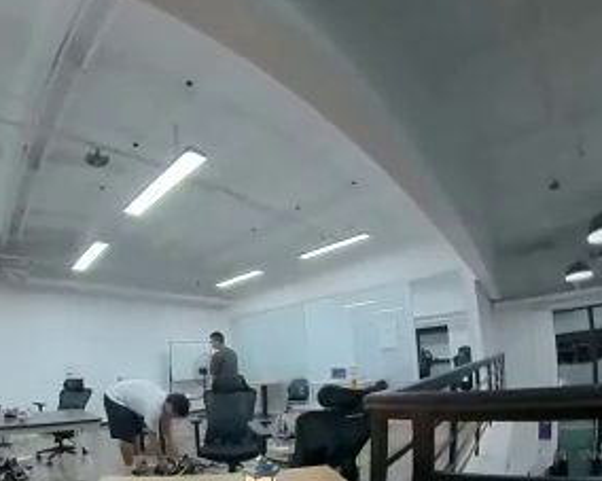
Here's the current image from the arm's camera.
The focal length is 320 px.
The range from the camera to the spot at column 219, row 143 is 364 cm.
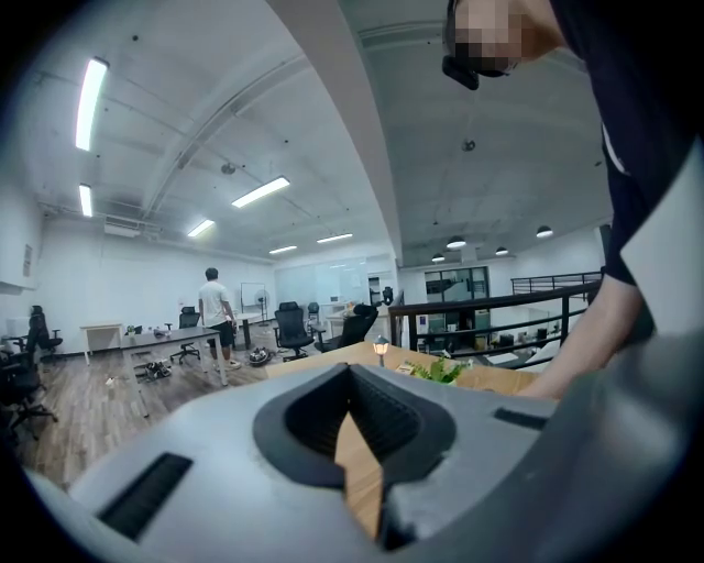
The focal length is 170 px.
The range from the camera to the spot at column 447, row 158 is 257 cm.
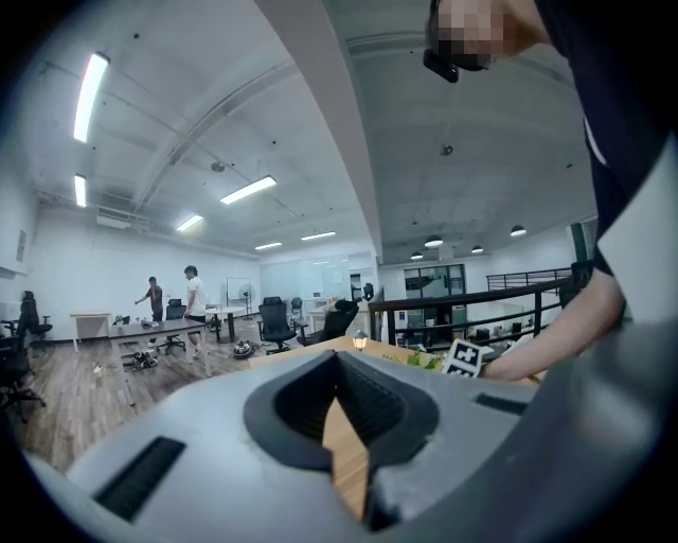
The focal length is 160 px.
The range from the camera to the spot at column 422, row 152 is 247 cm.
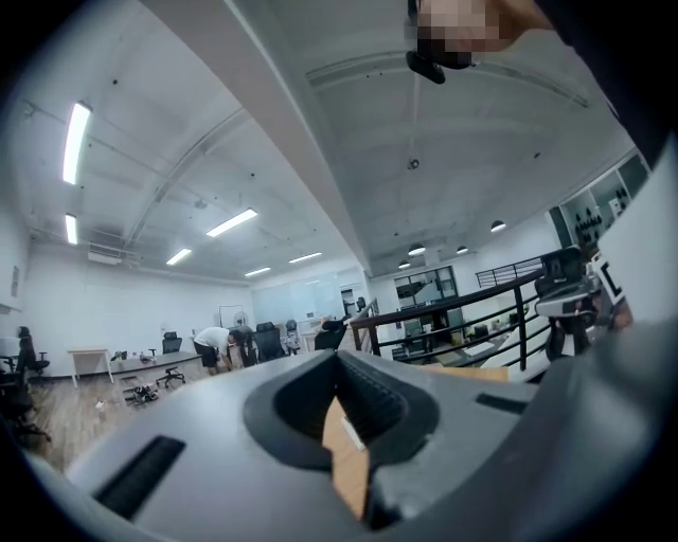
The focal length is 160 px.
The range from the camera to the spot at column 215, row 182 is 225 cm.
